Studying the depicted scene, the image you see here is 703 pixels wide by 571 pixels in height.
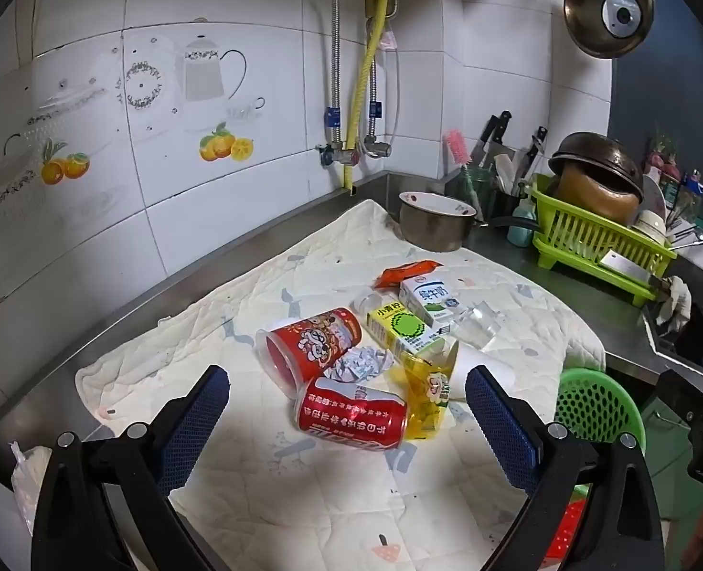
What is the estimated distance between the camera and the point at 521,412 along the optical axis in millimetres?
76

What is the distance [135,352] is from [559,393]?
71.5cm

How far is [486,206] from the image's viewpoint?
0.756 metres

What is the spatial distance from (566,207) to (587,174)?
0.097 meters

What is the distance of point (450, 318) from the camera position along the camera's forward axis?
41.3 centimetres

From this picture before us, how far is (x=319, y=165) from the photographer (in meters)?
0.572

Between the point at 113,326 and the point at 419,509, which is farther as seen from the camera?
the point at 113,326

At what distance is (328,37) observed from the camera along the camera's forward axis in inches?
17.01

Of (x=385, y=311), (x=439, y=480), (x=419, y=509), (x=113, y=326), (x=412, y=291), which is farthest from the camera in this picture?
(x=412, y=291)

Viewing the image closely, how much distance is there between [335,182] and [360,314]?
330 mm

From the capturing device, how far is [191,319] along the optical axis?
370 mm

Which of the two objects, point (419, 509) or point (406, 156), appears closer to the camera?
point (419, 509)

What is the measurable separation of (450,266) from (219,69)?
0.556 m

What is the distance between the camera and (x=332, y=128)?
1.749 ft

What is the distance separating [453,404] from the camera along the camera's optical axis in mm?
334

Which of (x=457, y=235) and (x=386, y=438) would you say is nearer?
(x=386, y=438)

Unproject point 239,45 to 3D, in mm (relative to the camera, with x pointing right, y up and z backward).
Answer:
(-165, 360, -308)

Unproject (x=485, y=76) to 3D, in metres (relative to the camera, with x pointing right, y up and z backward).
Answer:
(0.413, 0.636, -0.662)

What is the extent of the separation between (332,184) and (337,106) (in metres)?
0.183

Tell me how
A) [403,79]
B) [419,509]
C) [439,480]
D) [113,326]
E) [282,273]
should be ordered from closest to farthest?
[419,509]
[439,480]
[113,326]
[282,273]
[403,79]

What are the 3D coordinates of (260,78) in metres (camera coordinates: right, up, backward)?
(-0.144, 0.330, -0.368)

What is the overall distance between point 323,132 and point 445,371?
0.496 meters

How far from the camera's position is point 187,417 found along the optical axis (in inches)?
2.98
